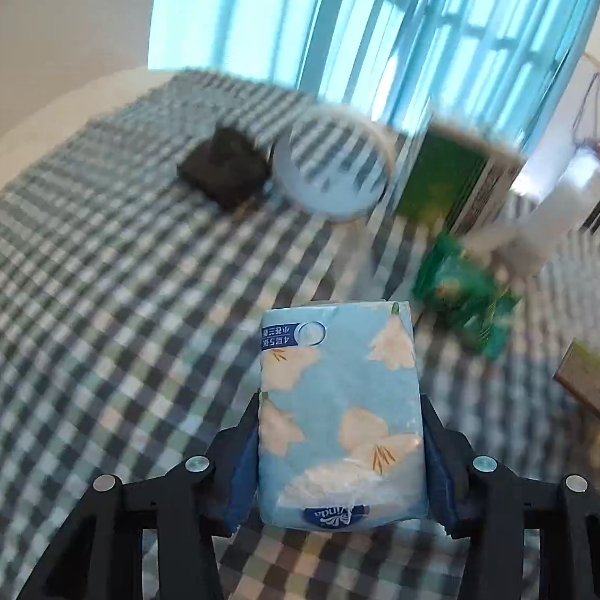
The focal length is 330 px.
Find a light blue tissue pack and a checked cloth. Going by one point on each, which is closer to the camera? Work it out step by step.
Light blue tissue pack: at (341, 459), depth ≈ 9.0 cm
Checked cloth: at (96, 308), depth ≈ 14.6 cm
Comparison: 9.0 < 14.6
Closer to the camera: light blue tissue pack
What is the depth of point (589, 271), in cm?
28.6
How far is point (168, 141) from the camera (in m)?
0.245
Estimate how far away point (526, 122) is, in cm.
135.5
